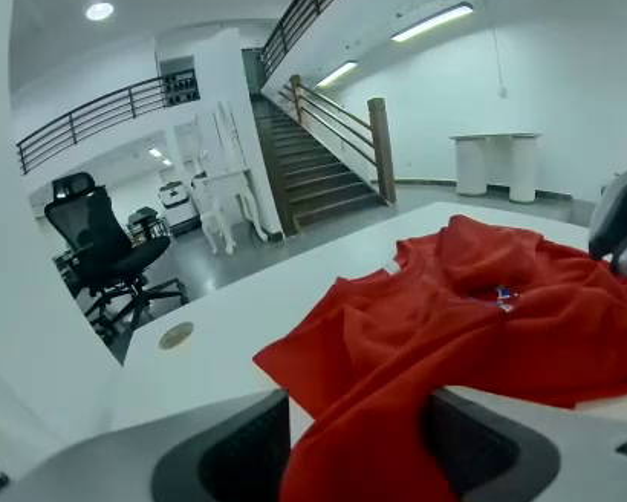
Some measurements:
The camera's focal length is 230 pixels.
[INFO] pixel (441, 196) distance from lens (m): 2.8
[INFO] nearer of pixel (427, 247) and pixel (464, 110): pixel (427, 247)
[INFO] pixel (392, 239) depth value (m): 0.4
